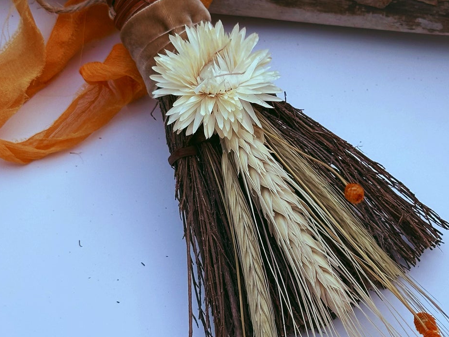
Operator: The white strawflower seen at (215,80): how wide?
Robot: Approximately 45 mm
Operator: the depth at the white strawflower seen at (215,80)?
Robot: Approximately 361 mm
